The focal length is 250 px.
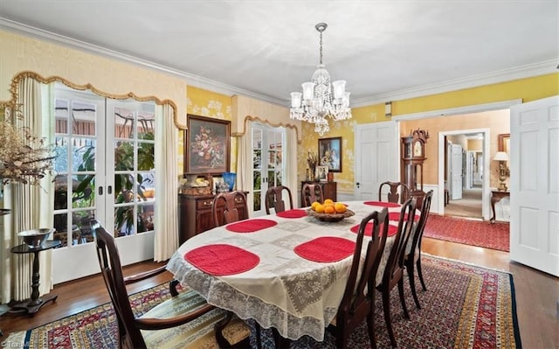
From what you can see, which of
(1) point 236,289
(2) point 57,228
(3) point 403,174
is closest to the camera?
(1) point 236,289

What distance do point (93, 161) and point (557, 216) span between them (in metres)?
5.36

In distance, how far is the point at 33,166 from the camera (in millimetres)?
2324

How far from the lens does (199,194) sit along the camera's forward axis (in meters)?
3.52

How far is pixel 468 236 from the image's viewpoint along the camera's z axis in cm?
443

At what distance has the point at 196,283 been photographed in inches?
50.4

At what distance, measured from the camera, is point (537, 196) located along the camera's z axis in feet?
10.1

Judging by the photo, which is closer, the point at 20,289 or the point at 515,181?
the point at 20,289

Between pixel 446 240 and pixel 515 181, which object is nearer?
pixel 515 181

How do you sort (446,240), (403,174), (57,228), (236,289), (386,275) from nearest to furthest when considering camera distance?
(236,289) → (386,275) → (57,228) → (446,240) → (403,174)

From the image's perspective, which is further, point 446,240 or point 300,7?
point 446,240

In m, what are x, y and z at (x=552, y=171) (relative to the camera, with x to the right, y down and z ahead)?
(3.15, -0.03, 2.92)

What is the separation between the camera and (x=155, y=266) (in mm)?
3195

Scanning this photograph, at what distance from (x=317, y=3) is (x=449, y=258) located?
11.5 feet

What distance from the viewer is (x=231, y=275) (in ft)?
3.96

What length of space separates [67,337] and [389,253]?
243cm

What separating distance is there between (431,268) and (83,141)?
4.36 meters

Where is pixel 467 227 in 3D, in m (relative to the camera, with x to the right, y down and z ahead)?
(3.75, 1.06, 5.03)

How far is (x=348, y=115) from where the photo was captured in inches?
107

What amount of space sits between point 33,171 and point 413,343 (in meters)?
3.39

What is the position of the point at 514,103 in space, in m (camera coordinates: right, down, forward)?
(3.23, -0.97, 3.47)

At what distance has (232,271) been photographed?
125 cm

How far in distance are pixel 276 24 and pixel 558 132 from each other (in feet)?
11.0
